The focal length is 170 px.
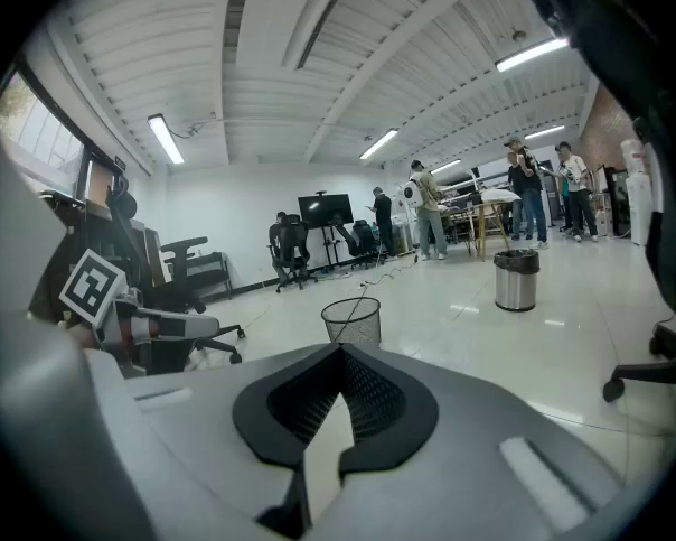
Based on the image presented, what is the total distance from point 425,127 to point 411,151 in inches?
46.44

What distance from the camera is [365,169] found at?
14.718 ft

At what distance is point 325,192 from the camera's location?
3.64m

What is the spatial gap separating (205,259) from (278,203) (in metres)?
1.91

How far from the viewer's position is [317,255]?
384.4 centimetres

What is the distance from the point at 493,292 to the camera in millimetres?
917

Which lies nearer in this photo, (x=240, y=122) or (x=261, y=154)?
(x=240, y=122)

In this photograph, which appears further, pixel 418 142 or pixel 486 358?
pixel 418 142

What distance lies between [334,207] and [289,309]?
270.9cm

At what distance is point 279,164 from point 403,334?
4282 millimetres

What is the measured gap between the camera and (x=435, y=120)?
2.60m

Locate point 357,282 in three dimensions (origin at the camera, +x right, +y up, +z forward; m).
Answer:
(0.249, -0.158, 2.142)

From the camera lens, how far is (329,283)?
245.2 centimetres

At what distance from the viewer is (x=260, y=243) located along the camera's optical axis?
3397 millimetres

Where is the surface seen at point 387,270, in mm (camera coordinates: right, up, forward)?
(748, -1, 2475)

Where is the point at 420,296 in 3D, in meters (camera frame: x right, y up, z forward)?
(0.649, -0.207, 1.246)

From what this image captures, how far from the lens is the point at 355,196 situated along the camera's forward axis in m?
4.33

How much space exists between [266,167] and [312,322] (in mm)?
3798

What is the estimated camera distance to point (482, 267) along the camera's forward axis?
151.4 cm

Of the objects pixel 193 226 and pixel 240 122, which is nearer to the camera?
pixel 240 122

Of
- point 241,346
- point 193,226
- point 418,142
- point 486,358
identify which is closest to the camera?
point 486,358

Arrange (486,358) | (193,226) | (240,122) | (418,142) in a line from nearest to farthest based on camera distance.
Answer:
(486,358) → (240,122) → (193,226) → (418,142)

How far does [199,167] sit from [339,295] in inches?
157.61
